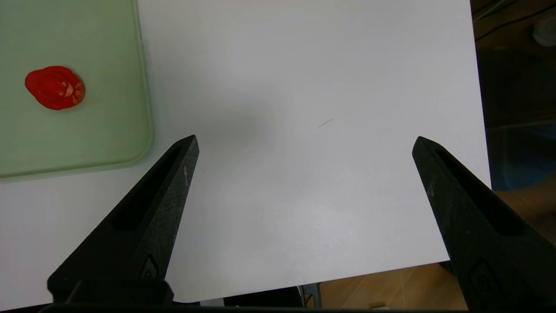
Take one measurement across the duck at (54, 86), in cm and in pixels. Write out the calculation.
True span ≈ 4.6 cm
Edges: (49, 66), (61, 109)
Span in pixels = √((61 - 49)² + (109 - 66)²) = 45 px
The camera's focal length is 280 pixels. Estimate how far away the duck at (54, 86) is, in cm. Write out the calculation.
Depth = focal length · true span / span in pixels = 280 · 4.6 / 45 = 28.6 cm
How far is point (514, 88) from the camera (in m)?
1.126
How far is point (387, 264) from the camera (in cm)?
34.7
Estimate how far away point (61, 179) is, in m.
0.314
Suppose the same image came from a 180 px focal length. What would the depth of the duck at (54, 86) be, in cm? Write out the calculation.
Depth = focal length · true span / span in pixels = 180 · 4.6 / 45 = 18.4 cm
